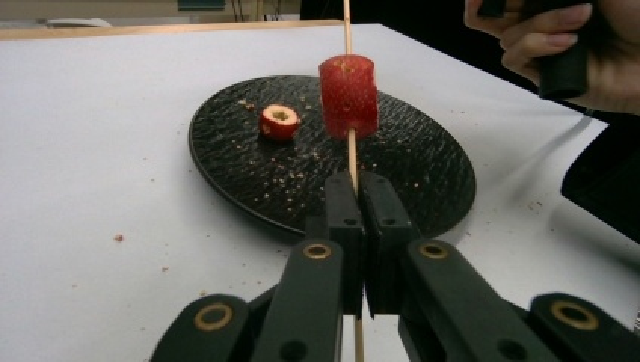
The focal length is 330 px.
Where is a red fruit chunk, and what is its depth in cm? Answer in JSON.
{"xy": [347, 76], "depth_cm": 10.1}
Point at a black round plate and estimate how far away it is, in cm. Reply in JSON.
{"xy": [267, 175], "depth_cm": 21.2}
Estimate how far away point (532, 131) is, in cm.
37.5
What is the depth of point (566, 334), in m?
0.051
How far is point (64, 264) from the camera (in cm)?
15.4
